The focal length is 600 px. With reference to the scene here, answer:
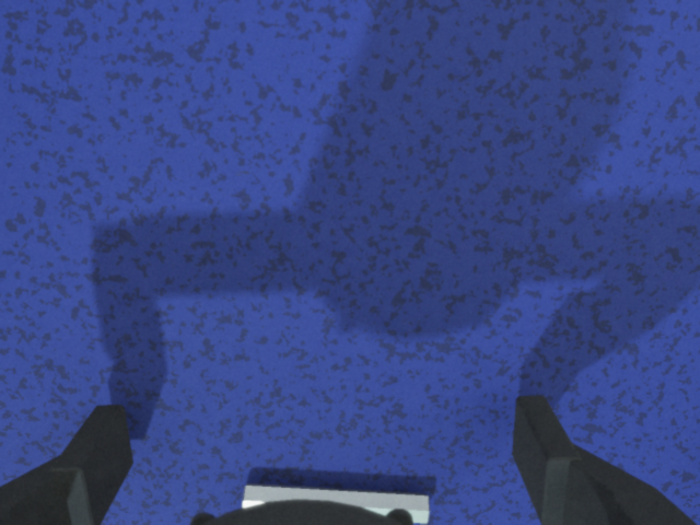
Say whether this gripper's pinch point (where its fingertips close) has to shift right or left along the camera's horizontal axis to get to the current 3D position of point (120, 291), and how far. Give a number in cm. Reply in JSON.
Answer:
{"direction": "left", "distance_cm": 5.4}

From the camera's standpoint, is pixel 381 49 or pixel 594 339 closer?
pixel 381 49

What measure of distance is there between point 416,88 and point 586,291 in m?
0.07

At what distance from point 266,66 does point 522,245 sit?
0.263 feet

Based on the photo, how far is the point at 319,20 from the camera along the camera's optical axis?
0.14m

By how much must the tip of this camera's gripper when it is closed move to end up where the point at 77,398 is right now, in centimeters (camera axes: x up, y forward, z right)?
(0.8, 0.3, -7.0)

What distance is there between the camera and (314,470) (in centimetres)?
18.1

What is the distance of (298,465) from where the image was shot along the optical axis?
0.591 ft

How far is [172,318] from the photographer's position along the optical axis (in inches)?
6.47

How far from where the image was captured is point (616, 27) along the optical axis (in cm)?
14.3

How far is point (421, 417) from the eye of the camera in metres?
0.18

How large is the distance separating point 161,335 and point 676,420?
152 millimetres

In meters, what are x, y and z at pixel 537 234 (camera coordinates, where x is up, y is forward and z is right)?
(0.007, 0.159, 0.050)

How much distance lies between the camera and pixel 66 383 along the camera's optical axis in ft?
0.56

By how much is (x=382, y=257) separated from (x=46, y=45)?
9.7 centimetres

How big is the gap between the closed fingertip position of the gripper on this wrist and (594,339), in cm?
8.1

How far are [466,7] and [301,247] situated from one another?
0.07m

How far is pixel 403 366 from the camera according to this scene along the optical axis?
17.0 centimetres

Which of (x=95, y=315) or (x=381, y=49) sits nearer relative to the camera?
(x=381, y=49)

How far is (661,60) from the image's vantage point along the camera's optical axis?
0.15 m

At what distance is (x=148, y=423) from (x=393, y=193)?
9.8 cm

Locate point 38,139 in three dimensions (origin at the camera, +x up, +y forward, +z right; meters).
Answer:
(0.031, 0.149, -0.077)

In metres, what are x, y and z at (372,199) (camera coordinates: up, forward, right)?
(0.016, 0.155, 0.006)
